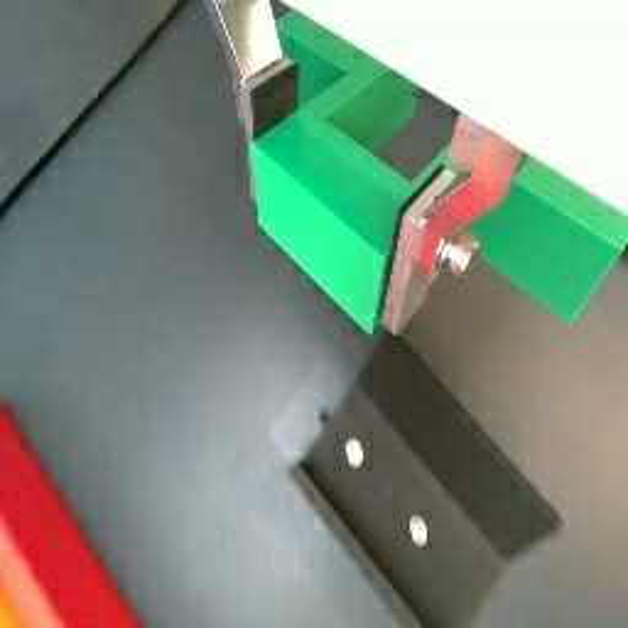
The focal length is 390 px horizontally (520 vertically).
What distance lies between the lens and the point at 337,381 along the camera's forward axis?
0.260 meters

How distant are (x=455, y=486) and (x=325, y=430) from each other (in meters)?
0.083

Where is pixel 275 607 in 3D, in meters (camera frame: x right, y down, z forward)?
(-0.019, 0.135, 0.236)

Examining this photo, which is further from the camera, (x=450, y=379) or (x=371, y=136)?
(x=450, y=379)

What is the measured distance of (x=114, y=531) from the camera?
9.92 inches

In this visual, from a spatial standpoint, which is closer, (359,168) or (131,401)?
(359,168)

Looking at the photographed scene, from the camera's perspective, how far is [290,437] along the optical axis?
0.255 m

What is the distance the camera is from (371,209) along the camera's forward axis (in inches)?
5.23

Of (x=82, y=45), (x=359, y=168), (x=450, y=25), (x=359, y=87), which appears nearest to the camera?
(x=450, y=25)

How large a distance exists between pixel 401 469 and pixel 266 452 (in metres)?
0.087

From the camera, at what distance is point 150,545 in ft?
0.815

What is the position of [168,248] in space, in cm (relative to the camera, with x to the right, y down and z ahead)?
(-10.4, -3.8, 28.9)

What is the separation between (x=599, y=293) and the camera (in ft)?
0.847

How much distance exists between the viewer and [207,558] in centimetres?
24.5

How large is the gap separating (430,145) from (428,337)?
11.1 centimetres

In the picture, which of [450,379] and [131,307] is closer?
[450,379]

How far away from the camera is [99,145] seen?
12.25 inches

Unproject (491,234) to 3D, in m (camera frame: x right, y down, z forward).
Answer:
(0.076, -0.025, 0.156)

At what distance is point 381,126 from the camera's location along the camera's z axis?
189 mm

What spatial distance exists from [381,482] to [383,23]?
206 mm

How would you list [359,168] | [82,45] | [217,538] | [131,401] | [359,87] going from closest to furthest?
1. [359,168]
2. [359,87]
3. [217,538]
4. [131,401]
5. [82,45]

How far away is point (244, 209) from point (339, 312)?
0.094 m

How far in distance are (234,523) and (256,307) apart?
109 millimetres
